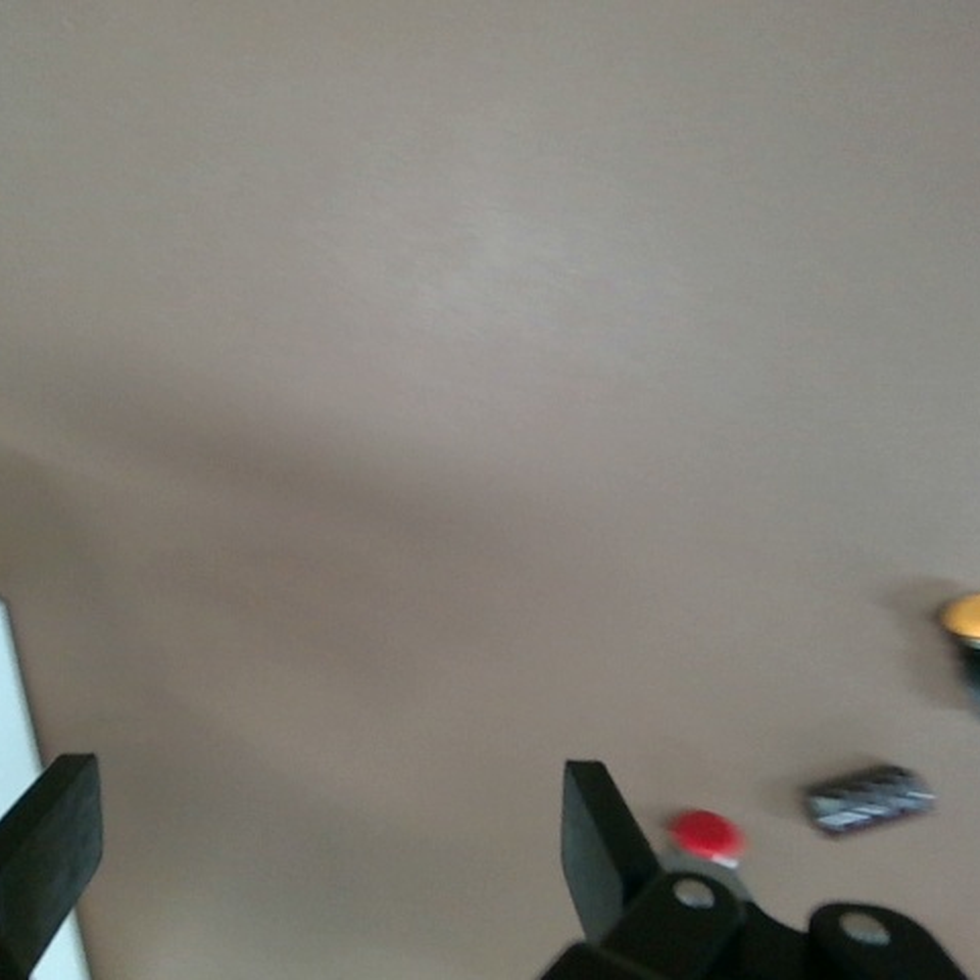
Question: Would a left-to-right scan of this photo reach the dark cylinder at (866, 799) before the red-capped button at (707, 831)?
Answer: No

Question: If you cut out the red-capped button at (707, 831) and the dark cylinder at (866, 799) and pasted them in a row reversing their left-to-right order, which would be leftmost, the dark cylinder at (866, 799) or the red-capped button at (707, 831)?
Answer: The dark cylinder

